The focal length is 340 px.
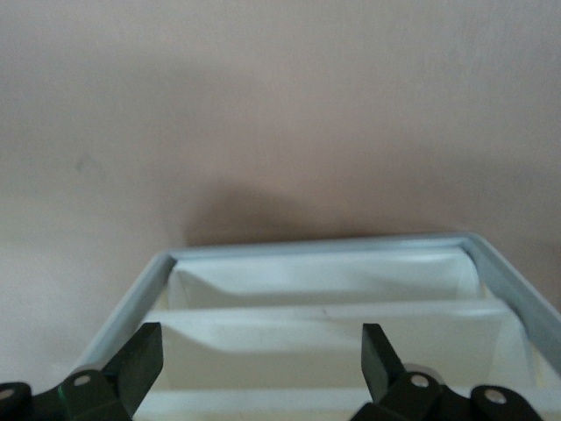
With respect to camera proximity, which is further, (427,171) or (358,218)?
(358,218)

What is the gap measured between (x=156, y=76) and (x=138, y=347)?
0.211 meters

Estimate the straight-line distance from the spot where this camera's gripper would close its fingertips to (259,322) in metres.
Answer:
0.071

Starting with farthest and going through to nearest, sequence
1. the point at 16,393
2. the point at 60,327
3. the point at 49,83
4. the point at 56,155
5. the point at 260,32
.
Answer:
the point at 60,327 → the point at 56,155 → the point at 49,83 → the point at 260,32 → the point at 16,393

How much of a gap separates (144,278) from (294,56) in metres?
0.208

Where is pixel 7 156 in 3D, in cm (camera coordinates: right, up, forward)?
(-24.9, 5.2, 30.3)

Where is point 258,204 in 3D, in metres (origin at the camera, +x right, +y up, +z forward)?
(-0.022, 0.008, 0.301)

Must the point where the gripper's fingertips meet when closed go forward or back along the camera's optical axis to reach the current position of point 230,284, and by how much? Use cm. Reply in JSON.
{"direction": "forward", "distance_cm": 14.1}

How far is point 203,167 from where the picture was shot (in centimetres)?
29.0

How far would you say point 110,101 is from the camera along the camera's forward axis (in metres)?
0.274

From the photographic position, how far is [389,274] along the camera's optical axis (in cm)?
29.2

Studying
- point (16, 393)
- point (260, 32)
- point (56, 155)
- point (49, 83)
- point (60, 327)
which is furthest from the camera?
point (60, 327)

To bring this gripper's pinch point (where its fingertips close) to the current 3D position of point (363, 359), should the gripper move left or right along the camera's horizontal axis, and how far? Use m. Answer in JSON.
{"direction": "right", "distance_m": 0.045}

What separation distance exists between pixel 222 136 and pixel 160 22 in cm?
9.2

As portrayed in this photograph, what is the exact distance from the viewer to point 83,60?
0.859 ft

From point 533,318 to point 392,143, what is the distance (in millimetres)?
151

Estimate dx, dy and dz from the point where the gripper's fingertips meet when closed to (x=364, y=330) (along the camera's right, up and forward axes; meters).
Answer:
(0.044, 0.014, -0.022)

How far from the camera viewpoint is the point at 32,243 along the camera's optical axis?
1.125 ft

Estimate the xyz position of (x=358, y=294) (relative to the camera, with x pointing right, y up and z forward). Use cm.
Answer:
(6.6, -7.1, 30.0)

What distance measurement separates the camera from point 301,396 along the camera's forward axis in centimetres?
17.7

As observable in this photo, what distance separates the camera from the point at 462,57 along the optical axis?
0.237 meters

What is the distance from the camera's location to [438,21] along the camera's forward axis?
23.0cm

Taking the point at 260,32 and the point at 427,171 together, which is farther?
the point at 427,171

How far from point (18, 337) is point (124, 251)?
0.678 feet

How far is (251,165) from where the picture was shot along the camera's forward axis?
0.286m

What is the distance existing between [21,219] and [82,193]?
7.9 cm

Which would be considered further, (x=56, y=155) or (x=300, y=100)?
(x=56, y=155)
